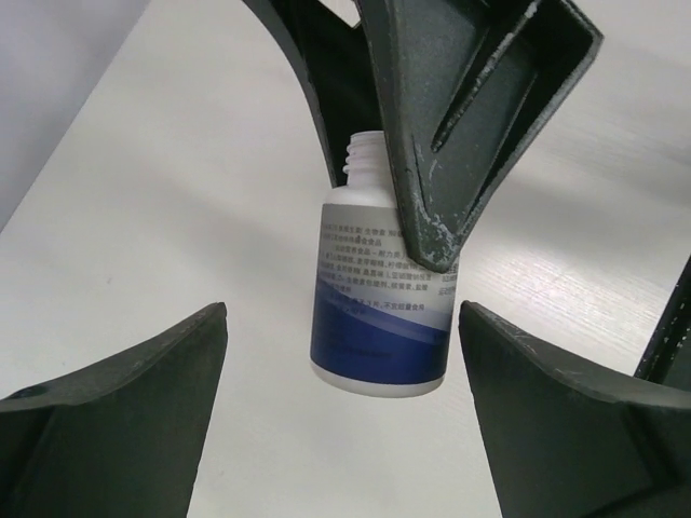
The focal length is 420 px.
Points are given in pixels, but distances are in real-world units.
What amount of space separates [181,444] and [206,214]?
0.404 m

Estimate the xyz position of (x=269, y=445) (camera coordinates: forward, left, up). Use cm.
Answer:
(42.0, 8.0, -18.3)

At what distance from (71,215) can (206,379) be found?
0.500 metres

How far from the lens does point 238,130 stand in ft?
1.632

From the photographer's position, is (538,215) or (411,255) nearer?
(411,255)

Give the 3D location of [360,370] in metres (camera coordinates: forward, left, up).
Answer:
(0.136, -0.003, -0.035)

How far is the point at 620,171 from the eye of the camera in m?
0.412

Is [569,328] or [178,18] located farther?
[178,18]

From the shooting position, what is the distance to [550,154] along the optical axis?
1.400 ft

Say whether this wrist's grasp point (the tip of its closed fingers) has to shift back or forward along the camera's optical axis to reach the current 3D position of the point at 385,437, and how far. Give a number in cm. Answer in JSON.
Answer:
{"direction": "forward", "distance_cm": 25.2}

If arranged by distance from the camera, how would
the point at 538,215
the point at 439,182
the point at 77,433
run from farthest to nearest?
1. the point at 538,215
2. the point at 439,182
3. the point at 77,433

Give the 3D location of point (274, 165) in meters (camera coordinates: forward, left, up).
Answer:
(0.479, 0.085, 0.110)

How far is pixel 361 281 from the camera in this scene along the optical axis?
134 millimetres

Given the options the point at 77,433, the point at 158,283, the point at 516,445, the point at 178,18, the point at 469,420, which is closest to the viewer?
the point at 77,433

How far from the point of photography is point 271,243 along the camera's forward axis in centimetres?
46.1

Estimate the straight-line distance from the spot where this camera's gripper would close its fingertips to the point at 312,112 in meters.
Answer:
0.083

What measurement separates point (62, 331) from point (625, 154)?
642 millimetres

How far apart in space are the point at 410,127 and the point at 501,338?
0.062 metres

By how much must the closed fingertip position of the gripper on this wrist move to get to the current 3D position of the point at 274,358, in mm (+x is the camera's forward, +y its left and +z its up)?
(286, 75, -82)

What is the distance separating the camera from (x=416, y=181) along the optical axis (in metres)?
0.121

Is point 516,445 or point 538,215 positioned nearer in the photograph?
point 516,445

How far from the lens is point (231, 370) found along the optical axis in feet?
1.448

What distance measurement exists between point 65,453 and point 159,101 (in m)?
0.553

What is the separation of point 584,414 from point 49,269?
0.597 m

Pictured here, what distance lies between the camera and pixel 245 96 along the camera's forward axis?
0.505 metres

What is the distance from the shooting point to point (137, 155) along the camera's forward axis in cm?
51.8

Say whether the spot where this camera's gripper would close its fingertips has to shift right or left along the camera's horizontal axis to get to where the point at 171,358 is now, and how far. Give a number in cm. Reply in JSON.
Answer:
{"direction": "left", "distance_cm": 4.2}
